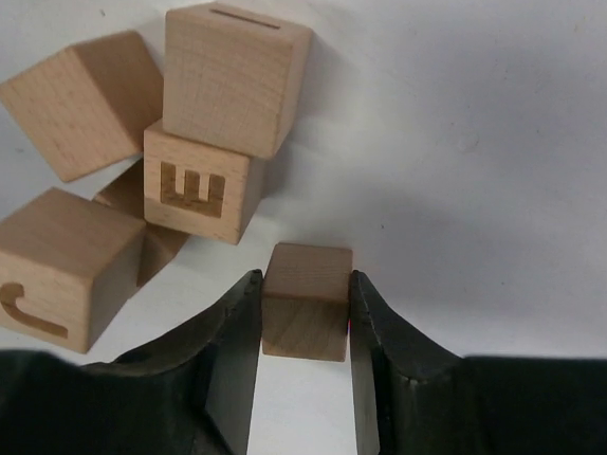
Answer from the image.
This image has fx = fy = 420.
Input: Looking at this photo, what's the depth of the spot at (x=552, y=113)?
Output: 0.119 metres
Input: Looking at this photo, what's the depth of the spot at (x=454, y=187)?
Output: 0.136 metres
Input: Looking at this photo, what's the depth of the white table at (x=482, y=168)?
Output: 0.131 metres
